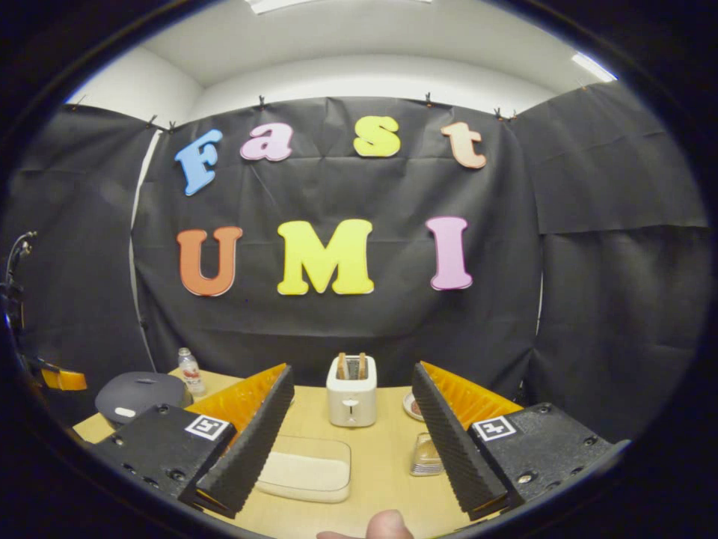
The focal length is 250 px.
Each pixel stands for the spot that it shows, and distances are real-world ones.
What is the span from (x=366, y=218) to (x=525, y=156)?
958 mm

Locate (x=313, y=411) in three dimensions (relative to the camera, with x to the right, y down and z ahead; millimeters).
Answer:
(-131, 478, 592)

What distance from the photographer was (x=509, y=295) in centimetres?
86.8

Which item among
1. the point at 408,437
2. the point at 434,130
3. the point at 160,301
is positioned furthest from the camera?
the point at 434,130

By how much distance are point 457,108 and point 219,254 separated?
146.0cm

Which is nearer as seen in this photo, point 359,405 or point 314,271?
point 359,405

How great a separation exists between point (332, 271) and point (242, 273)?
0.35 m

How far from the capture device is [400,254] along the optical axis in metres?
0.90

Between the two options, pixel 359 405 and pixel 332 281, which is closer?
pixel 359 405

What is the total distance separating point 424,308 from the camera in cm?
87.1

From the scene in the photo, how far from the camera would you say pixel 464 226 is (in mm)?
894

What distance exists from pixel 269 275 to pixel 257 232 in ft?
0.65

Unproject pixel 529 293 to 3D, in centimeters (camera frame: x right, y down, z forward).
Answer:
(75.5, 11.6, 86.1)

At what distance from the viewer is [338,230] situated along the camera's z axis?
904mm

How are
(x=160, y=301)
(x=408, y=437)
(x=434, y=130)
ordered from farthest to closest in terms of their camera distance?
(x=434, y=130)
(x=160, y=301)
(x=408, y=437)

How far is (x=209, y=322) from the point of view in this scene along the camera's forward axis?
32.82 inches

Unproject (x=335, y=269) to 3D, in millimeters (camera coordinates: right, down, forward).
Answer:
(-88, -2, 895)

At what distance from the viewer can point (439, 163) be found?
0.93 m

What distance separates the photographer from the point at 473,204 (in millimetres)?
896

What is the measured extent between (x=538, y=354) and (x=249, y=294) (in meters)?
1.29

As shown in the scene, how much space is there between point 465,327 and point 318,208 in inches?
31.10

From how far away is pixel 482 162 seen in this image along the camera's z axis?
3.060 feet
